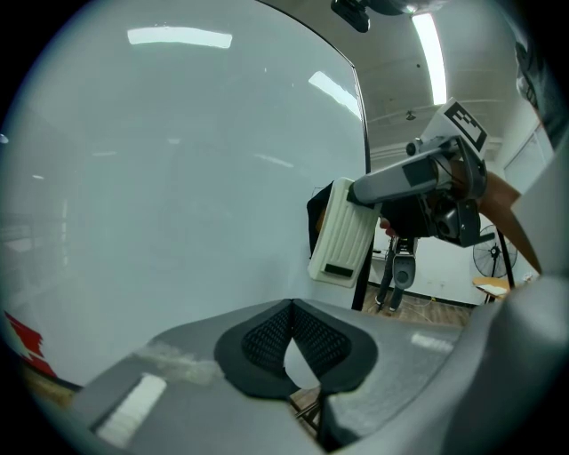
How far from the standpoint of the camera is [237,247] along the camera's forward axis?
13.1 cm

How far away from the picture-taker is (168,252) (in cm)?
9.4

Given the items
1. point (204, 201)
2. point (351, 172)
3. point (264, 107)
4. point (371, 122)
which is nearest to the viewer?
point (204, 201)

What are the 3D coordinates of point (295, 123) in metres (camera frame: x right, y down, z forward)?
(0.013, -0.153, 0.162)

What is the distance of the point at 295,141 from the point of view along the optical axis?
0.539ft

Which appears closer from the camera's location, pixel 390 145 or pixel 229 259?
pixel 229 259

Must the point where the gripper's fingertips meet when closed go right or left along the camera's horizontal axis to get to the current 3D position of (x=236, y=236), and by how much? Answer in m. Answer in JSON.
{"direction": "left", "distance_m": 0.058}

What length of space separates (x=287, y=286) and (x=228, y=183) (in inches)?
5.60

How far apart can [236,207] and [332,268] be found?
0.11m

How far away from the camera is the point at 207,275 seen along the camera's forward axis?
11.4cm

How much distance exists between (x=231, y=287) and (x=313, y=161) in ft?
0.65

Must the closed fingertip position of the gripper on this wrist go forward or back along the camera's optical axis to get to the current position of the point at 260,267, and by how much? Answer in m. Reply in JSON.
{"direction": "forward", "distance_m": 0.036}

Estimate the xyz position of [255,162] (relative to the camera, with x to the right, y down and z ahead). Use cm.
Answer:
(-3.4, -7.4, 13.6)

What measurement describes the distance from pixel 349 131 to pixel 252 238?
0.985 ft

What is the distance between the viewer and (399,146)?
7.512ft

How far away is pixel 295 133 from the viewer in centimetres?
16.3

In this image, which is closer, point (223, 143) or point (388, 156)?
point (223, 143)

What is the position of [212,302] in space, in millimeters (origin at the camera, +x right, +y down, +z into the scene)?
(-76, 74, 116)

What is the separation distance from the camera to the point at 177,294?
9.7 centimetres

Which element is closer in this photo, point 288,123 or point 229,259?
point 229,259

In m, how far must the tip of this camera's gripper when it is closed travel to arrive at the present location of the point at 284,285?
0.06

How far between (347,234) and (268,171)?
4.26 inches

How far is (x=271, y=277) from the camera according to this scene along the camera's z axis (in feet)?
0.51

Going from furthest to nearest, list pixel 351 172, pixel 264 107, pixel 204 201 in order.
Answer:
pixel 351 172 > pixel 264 107 > pixel 204 201

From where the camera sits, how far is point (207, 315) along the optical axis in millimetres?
113

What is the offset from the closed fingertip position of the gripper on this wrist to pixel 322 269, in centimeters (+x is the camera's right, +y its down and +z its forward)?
(2.6, -1.5, 1.2)

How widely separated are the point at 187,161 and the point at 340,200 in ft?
0.47
